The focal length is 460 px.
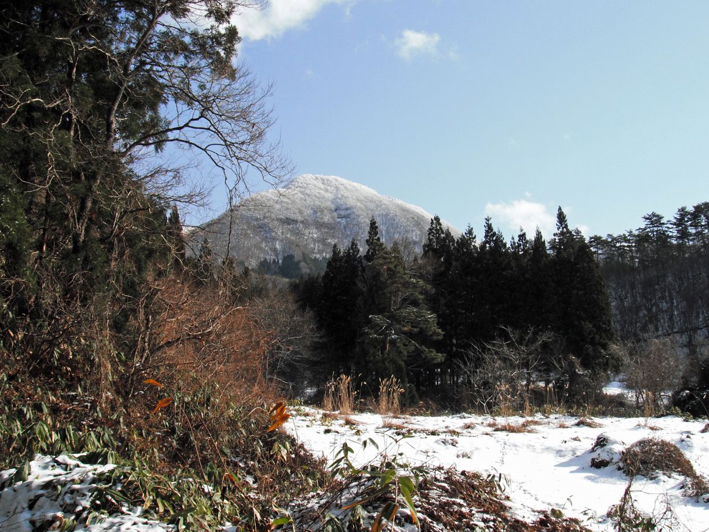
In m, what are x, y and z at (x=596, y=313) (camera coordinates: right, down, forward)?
(12.42, 2.44, 23.69)

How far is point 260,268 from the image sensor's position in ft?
131

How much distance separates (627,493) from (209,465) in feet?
8.20

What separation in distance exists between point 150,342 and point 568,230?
28.2 metres

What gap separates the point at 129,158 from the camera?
7531 millimetres

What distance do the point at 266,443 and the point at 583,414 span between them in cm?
710

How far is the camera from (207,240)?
7.61 metres

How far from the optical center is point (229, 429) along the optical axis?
3683 millimetres

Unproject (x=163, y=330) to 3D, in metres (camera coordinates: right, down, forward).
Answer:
(-1.90, 0.64, 4.62)

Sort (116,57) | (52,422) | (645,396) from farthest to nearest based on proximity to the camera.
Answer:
(645,396) → (116,57) → (52,422)

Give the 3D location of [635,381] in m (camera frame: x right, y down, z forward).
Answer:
(10.27, 4.22, 16.84)

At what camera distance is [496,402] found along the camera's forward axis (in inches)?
506

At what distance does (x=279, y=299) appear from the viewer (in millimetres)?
28305

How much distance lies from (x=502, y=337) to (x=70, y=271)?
2348 centimetres

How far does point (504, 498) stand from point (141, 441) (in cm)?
241

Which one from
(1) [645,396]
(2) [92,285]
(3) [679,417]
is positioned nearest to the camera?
(2) [92,285]

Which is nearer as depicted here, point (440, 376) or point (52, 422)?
point (52, 422)

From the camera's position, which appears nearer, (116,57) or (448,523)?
(448,523)

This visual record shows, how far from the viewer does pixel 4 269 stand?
459 centimetres

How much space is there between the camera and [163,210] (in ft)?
25.5

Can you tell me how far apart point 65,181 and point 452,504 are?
621cm

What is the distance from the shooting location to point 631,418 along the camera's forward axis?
876 centimetres

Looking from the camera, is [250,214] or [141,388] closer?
[141,388]
